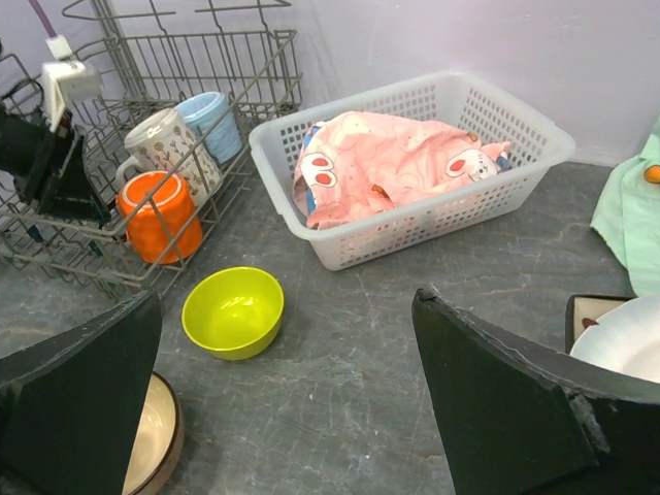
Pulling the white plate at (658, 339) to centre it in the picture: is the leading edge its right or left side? Left
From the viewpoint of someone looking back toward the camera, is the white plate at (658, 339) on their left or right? Left
